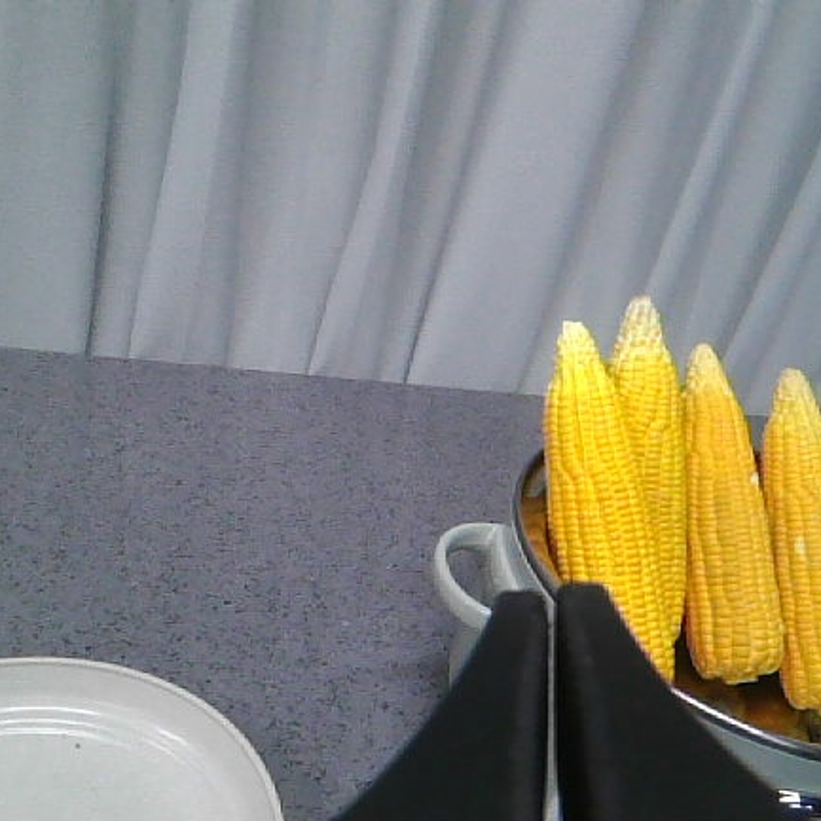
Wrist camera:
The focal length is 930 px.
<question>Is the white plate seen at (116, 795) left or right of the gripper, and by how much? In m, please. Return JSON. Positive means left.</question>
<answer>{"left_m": 0.173}</answer>
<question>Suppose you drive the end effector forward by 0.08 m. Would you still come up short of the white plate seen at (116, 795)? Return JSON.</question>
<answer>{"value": true}</answer>
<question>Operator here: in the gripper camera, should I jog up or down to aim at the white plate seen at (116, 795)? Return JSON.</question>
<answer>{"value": "down"}</answer>
